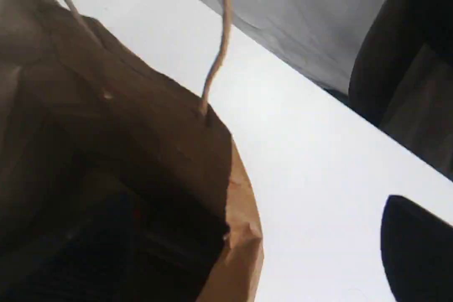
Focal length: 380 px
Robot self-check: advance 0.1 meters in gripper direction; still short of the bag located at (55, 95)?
yep
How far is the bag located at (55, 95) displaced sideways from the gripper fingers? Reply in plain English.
With respect to the gripper tips, the lateral displacement of the bag located at (55, 95) is 0.15 meters left.
